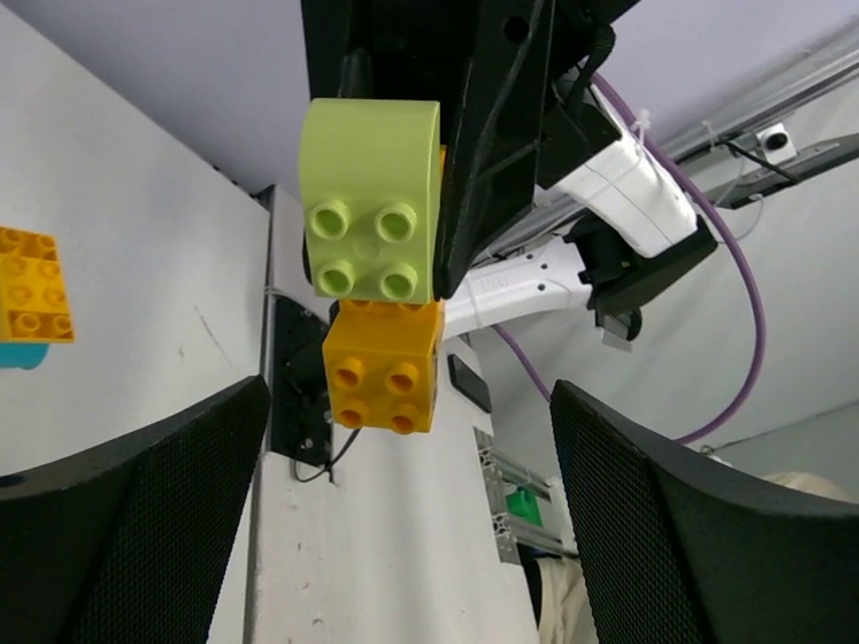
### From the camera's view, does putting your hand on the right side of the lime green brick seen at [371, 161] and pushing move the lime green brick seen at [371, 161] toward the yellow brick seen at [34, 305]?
yes

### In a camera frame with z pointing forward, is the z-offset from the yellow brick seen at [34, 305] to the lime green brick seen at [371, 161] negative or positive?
negative

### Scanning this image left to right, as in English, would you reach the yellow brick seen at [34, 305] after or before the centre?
before

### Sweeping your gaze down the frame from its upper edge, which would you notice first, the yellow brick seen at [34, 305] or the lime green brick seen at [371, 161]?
the lime green brick

